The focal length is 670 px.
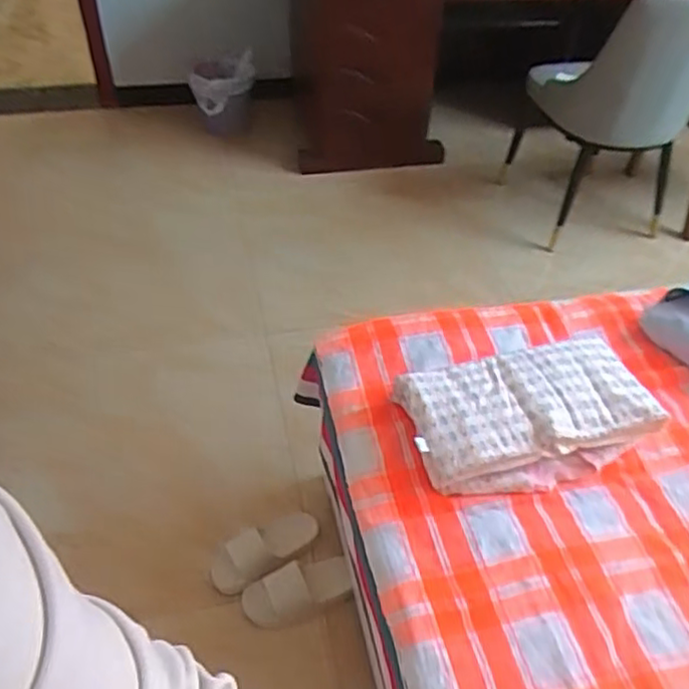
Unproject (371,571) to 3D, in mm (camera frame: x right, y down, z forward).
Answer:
(40, 346, 1022)

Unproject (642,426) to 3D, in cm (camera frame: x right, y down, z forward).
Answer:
(49.5, 13.6, 111.7)

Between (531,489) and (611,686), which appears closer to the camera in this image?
(611,686)

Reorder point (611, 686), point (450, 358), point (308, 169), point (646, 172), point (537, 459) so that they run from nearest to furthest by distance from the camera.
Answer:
1. point (611, 686)
2. point (537, 459)
3. point (450, 358)
4. point (646, 172)
5. point (308, 169)

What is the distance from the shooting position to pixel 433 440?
108.3cm

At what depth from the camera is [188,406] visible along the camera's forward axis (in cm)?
194.6

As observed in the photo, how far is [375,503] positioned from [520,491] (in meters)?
0.238

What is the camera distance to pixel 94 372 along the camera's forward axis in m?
2.047

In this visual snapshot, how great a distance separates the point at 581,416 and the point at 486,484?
0.201 meters

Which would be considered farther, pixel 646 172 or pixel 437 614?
pixel 646 172

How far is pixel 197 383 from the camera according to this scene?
6.428 ft

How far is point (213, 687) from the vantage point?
0.318 metres

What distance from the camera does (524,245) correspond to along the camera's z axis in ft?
8.122

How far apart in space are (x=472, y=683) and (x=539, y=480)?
1.128 ft

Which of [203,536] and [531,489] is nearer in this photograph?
[531,489]

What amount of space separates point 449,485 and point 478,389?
0.178m

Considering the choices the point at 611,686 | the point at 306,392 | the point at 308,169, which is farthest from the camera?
the point at 308,169

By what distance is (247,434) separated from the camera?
187.6 cm

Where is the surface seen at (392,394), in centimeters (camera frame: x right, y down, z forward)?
(8.5, 8.8, 119.4)

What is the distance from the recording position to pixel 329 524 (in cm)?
158.7

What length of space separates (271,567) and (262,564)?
2.1 centimetres

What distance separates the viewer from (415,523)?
1055 millimetres

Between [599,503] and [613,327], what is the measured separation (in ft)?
1.309
